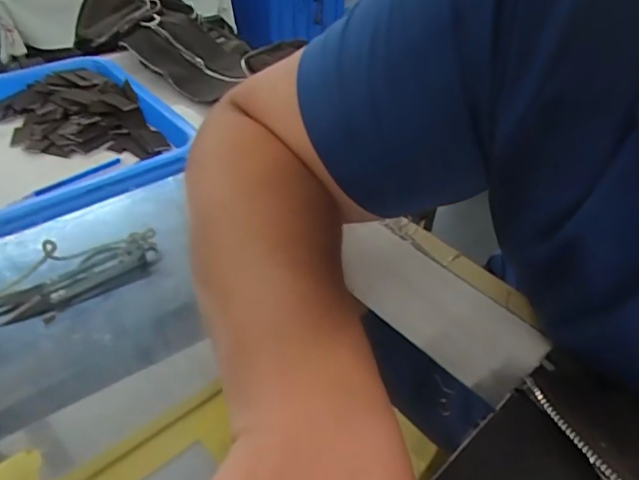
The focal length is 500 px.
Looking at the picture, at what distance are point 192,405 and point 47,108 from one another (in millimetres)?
421

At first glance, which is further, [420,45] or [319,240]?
[319,240]

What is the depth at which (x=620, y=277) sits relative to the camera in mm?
257

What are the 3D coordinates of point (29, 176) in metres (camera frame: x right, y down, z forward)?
(-0.278, -0.060, 0.468)

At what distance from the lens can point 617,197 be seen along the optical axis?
0.763 ft

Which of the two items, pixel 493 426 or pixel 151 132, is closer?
pixel 493 426

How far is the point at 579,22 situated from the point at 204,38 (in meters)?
0.568

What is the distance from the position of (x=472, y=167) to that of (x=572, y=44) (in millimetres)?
93

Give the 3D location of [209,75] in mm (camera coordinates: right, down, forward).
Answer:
(-140, -210, 632)

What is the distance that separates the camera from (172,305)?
34.1cm

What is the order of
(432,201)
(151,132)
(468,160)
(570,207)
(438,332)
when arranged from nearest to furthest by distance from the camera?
1. (570,207)
2. (468,160)
3. (432,201)
4. (438,332)
5. (151,132)

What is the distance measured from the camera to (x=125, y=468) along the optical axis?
25.1 centimetres

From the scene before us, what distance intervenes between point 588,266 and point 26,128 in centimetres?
54.3

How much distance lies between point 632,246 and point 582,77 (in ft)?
0.295

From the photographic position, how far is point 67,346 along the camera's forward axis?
309 millimetres

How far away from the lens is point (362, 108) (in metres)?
0.294

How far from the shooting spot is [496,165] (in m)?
0.253

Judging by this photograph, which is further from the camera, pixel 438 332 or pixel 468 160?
pixel 438 332

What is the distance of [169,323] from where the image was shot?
1.081 feet

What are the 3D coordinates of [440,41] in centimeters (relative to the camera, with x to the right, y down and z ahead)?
(5.7, -9.4, 23.8)

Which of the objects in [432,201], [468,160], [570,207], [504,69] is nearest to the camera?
[504,69]

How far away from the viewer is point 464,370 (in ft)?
1.089

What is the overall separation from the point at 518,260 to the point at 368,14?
0.548 ft
